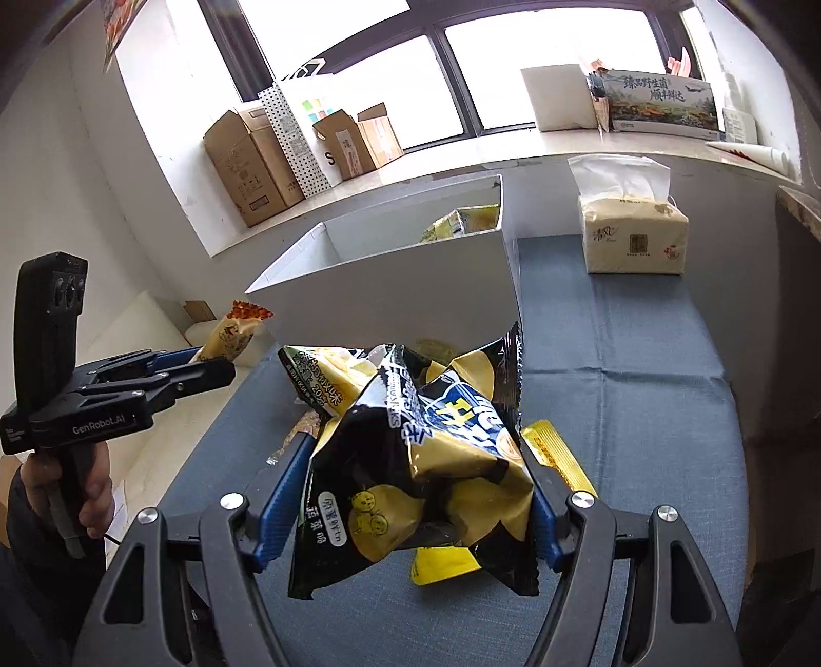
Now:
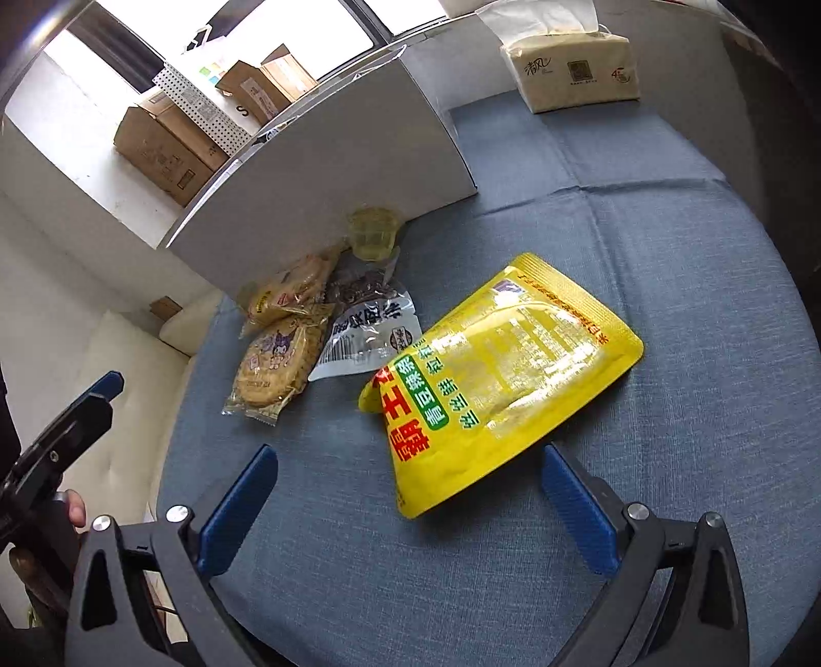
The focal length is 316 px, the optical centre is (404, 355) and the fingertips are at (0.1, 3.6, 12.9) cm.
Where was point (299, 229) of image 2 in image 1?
[369, 323]
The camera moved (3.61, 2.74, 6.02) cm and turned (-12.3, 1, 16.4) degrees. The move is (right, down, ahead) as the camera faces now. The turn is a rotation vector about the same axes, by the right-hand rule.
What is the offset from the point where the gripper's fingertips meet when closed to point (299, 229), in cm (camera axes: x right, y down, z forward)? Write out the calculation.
Match in image 1: (369, 323)
Lens distortion: too large to triangulate
Estimated depth ≈ 24.1 cm
Right of the camera ≈ -8.8 cm
Down from the camera ≈ -10.6 cm
From the fingertips = (right, down, depth) − fingertips = (-8.8, -10.6, 24.1) − (0.1, 3.6, 12.9) = (-8.9, -14.2, 11.2) cm
Would the fingertips close on that exact spot? no
